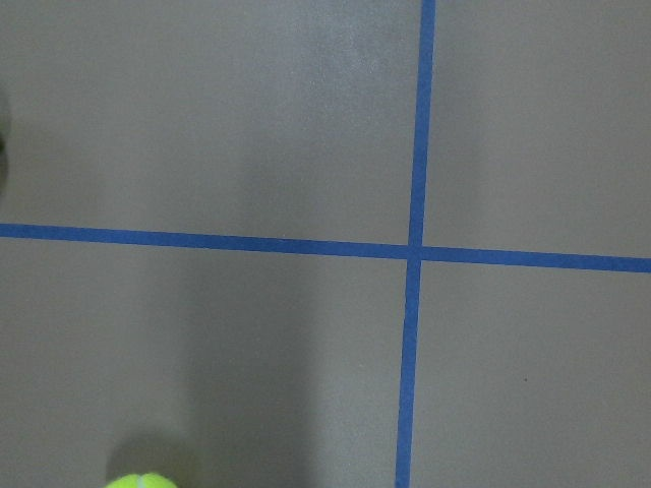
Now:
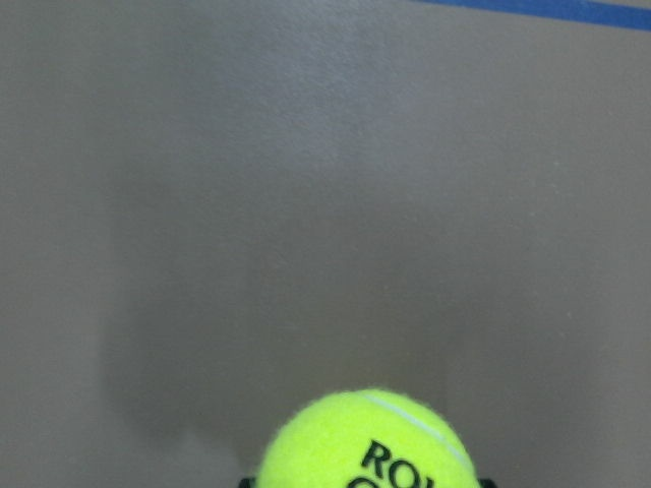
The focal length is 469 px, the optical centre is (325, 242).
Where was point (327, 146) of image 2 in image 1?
[137, 335]
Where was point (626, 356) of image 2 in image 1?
[310, 454]
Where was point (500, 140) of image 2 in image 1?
[237, 328]
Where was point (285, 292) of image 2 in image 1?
[116, 415]
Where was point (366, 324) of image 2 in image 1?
[159, 433]
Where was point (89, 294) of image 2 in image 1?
[19, 415]
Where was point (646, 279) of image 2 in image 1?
[325, 408]
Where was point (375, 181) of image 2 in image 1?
[164, 354]
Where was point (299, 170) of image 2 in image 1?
[122, 348]
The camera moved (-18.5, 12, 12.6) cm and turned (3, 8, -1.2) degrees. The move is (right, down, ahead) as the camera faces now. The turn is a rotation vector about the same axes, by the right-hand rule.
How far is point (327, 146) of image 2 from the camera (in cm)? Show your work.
In image 1: (137, 335)
Lens distortion: small
With the camera's turn undone = (137, 335) rotated by (-3, -8, 1.2) degrees = (51, 363)
Disparity in x = 51 - 327 = -276 px
Pixels from centre = 51 - 325 = -274 px
Depth = (focal length * move right - pixels from centre * move ahead) / disparity = (469 * (-18.5) - (-274) * 12.6) / (-276) = (-8676.5 - (-3452.4)) / (-276) = -5224.1 / (-276) = 18.9 cm
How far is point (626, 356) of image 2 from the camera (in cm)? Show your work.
In image 1: (310, 454)
Lens distortion: small
With the camera's turn undone = (310, 454) rotated by (-3, -8, 1.2) degrees = (238, 487)
Disparity in x = 238 - 626 = -388 px
Pixels from centre = 238 - 325 = -87 px
Depth = (focal length * move right - pixels from centre * move ahead) / disparity = (469 * (-18.5) - (-87) * 12.6) / (-388) = (-8676.5 - (-1096.2)) / (-388) = -7580.3 / (-388) = 19.5 cm
